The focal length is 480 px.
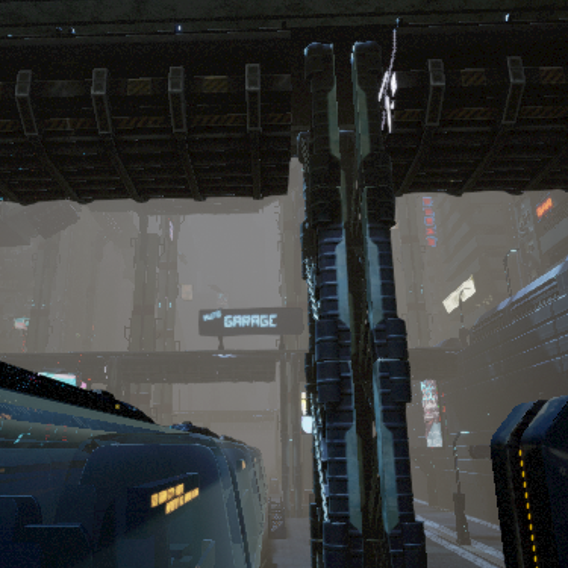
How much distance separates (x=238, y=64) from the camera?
8909 millimetres

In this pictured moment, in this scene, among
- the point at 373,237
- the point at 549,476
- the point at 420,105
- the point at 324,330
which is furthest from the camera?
the point at 420,105

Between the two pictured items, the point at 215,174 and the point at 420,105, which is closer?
the point at 420,105

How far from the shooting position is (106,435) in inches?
1388

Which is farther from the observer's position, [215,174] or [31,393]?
[215,174]

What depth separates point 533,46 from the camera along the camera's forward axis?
896cm

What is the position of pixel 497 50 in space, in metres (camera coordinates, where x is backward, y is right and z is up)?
(-8.98, 3.67, 4.01)

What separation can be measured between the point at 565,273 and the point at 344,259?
2133 cm

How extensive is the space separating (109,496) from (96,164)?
617cm

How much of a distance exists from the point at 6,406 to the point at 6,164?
8254mm

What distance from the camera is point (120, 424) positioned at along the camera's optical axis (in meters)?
4.69

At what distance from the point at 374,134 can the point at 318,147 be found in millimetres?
1020

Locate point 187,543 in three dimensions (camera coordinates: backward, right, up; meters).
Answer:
(-5.48, -1.16, -3.08)

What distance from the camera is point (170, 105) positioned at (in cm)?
860

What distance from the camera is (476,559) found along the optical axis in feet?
69.0

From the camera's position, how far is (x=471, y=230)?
65303mm

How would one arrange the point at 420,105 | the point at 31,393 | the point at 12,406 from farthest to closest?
the point at 420,105
the point at 31,393
the point at 12,406

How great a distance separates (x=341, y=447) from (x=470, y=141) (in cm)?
607

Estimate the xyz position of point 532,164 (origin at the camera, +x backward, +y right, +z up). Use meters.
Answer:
(-10.13, 4.89, 2.33)

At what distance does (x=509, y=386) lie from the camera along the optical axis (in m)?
29.5

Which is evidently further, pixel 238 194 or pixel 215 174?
pixel 238 194

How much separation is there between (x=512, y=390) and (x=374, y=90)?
83.9ft

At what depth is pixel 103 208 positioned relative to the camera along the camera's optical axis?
50.1m
